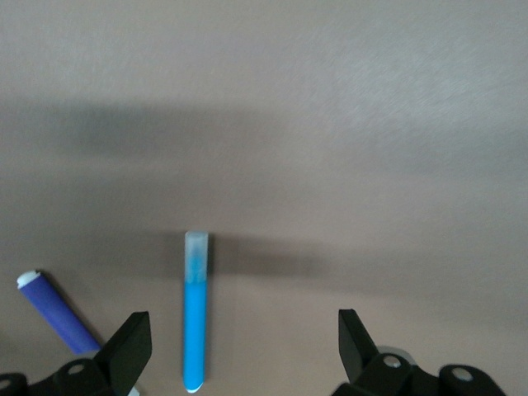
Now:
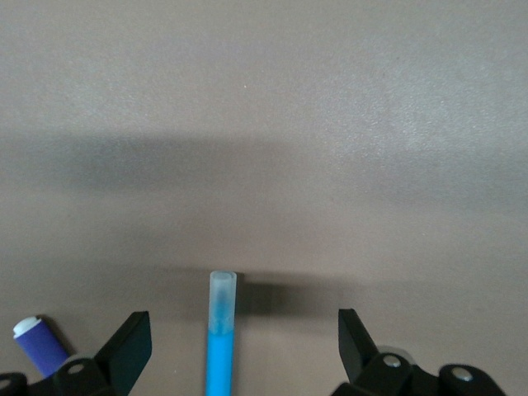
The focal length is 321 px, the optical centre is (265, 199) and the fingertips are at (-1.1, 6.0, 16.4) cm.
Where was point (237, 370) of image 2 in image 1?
[210, 313]
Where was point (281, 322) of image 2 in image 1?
[257, 276]
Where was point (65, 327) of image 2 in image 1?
[61, 279]
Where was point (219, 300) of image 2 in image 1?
[194, 256]
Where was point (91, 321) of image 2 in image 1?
[83, 275]
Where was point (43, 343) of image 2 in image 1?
[43, 293]
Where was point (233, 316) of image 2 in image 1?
[206, 269]
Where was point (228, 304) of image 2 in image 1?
[202, 258]
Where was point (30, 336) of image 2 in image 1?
[32, 287]
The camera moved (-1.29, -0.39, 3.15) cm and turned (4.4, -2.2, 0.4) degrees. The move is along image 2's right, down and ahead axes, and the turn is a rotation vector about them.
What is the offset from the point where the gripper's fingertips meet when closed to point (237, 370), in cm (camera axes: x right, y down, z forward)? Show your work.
Same point in image 1: (210, 313)
Lens distortion: small
With the camera's turn undone = (210, 313) rotated by (-4.4, 2.2, -0.4) degrees = (222, 341)
Shift in y = 341 − 370 = -29 px
Pixels from centre = 341 − 199 = 142 px
Depth = (focal length × move down − pixels from centre × move ahead) / shift = (321 × (-0.39) − 142 × 3.15) / (-29) = (-125.19 − 447.3) / (-29) = -572.49 / (-29) = 19.7 cm
Right of the camera = (x − centre x) × depth / focal length = (237 − 265) × 19.7 / 321 = -1.7 cm
Down from the camera = (y − centre y) × depth / focal length = (370 − 199) × 19.7 / 321 = 10.5 cm
Offset = (right, down, depth) − fingertips = (-1.7, 10.5, 19.7) − (-1.1, 6.0, 16.4) = (-0.6, 4.5, 3.3) cm
Between the fingers? no
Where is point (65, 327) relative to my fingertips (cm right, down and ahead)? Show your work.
Same point in image 1: (61, 279)
Lens distortion: small
With the camera's turn undone = (61, 279) rotated by (-4.4, 2.2, -0.4) degrees = (74, 305)
Shift in y = 305 − 327 = -22 px
Pixels from centre = 305 − 199 = 106 px
Depth = (focal length × move down − pixels from centre × move ahead) / shift = (321 × (-0.39) − 106 × 3.15) / (-22) = (-125.19 − 333.9) / (-22) = -459.09 / (-22) = 20.9 cm
Right of the camera ≈ -13.2 cm
Down from the camera ≈ 8.5 cm
Offset = (right, down, depth) − fingertips = (-13.2, 8.5, 20.9) − (-1.1, 6.0, 16.4) = (-12.1, 2.5, 4.5) cm
Between the fingers? no
